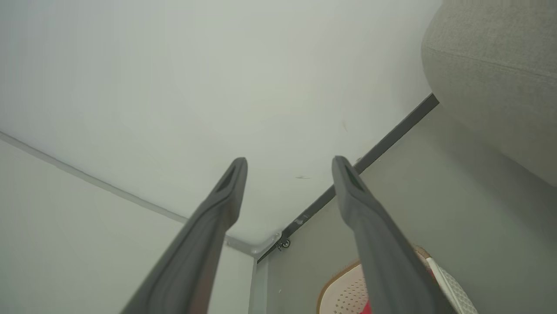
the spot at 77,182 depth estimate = 87.9 centimeters
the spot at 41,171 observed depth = 82.1 centimeters
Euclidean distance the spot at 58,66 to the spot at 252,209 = 85.1 centimeters
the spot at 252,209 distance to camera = 101.6 centimeters
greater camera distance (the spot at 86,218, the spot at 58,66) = the spot at 86,218
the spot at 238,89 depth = 69.0 centimeters
